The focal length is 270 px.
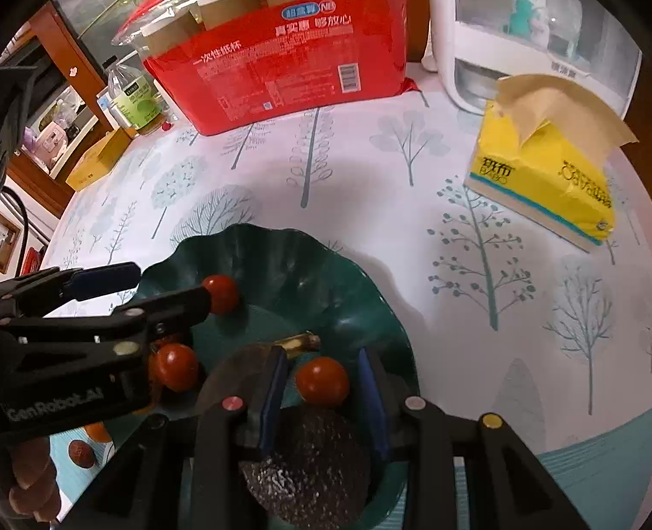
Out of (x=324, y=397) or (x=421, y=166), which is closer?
(x=324, y=397)

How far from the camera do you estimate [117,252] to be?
249mm

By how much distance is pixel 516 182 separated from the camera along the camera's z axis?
0.503 ft

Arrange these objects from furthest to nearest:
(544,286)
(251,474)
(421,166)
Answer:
1. (421,166)
2. (544,286)
3. (251,474)

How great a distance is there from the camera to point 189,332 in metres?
0.175

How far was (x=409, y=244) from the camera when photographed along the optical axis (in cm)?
18.1

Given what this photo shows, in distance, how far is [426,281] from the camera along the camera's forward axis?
0.167 metres

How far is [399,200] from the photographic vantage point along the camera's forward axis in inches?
7.87

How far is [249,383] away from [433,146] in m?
0.247

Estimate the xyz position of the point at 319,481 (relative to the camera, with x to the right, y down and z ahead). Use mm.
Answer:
(-2, 86, 79)

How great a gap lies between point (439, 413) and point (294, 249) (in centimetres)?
12.8

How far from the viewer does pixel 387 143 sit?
0.233m

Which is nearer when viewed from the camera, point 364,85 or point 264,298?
point 264,298

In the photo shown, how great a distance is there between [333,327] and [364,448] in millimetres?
71

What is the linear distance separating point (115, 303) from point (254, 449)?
25.8 centimetres

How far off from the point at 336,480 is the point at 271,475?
2.7 cm

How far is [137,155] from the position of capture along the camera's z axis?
1.178 feet

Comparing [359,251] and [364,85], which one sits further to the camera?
[364,85]

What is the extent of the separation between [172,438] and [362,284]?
0.391ft

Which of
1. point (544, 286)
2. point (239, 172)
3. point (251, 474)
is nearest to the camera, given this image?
point (251, 474)

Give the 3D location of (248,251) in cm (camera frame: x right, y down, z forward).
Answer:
(-5.4, -1.0, 17.9)

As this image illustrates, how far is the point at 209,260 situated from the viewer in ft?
0.607

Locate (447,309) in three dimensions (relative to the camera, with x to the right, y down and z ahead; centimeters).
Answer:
(7.9, 2.8, 15.6)
